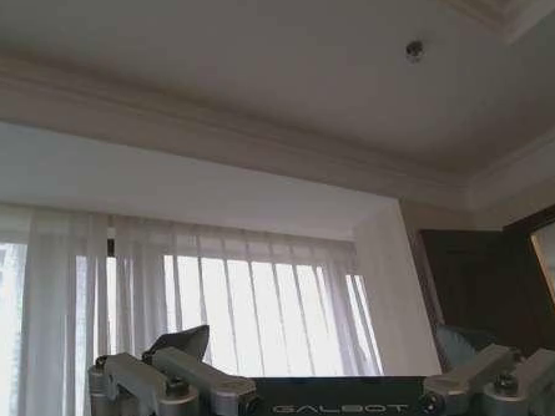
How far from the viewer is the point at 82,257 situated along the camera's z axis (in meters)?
2.56

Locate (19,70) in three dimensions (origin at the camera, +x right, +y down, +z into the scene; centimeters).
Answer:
(-91.5, -49.0, 179.7)

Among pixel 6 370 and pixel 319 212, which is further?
pixel 319 212

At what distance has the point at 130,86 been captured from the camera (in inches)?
79.19

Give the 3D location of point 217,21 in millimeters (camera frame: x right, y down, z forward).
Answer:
(-208, -653, 1749)

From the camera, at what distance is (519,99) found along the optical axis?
239.1cm

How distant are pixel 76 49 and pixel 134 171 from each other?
1.809 feet

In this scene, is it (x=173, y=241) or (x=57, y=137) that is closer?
(x=57, y=137)

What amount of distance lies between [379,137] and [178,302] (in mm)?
1417

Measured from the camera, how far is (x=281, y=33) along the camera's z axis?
1.83 meters

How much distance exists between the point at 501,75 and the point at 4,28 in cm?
198.9

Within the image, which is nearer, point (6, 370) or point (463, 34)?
point (463, 34)

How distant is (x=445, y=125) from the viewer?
2547 mm

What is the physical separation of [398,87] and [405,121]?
314 mm

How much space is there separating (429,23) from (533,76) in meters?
0.72

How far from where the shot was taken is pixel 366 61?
2.02 meters

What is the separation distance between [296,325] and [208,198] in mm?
1089

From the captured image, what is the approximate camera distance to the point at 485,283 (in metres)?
2.56

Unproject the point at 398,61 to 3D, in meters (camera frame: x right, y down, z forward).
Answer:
(0.502, -0.608, 2.036)

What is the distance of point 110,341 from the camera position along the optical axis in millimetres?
2459

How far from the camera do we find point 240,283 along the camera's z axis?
3.01m

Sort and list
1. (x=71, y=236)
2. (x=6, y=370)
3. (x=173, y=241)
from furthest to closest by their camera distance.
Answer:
(x=173, y=241) > (x=71, y=236) > (x=6, y=370)

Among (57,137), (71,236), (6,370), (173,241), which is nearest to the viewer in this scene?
(57,137)
